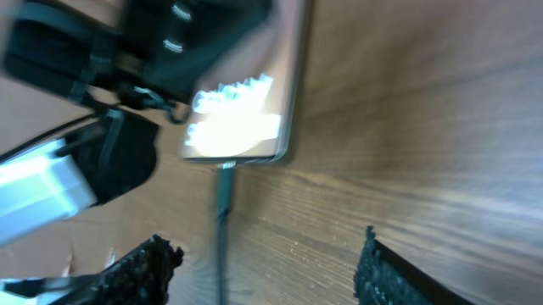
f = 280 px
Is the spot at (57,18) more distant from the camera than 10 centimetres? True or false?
true

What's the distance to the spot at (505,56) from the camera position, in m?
0.211

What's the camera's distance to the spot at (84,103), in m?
0.222

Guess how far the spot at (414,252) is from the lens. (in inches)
9.0

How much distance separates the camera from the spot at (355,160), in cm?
28.9

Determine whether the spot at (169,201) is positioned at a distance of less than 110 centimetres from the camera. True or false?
true

